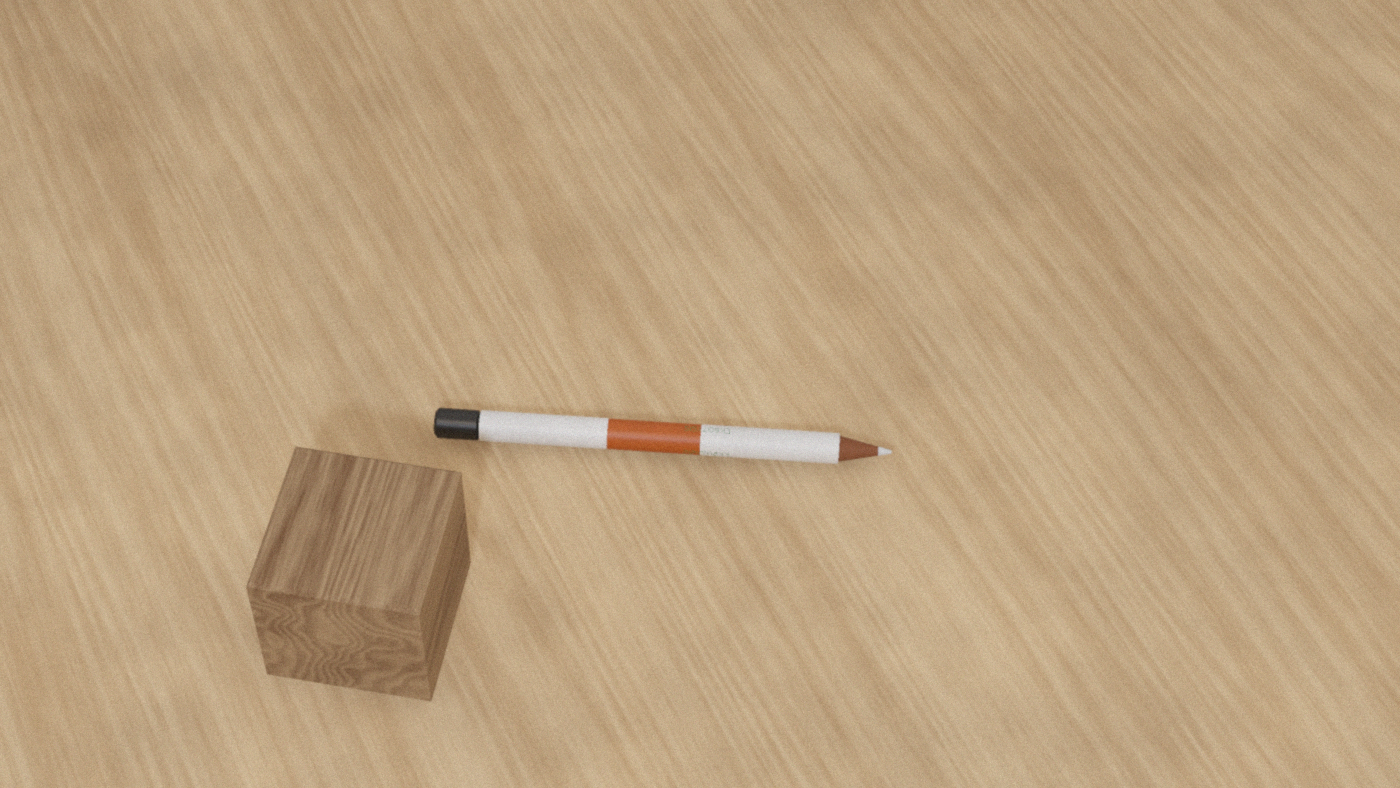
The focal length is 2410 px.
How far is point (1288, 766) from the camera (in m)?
0.700
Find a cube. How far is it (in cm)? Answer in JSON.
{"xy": [361, 573], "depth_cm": 67.6}
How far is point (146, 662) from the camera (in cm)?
71.4
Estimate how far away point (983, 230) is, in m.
0.825
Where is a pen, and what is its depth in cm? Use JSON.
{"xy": [650, 436], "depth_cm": 75.8}
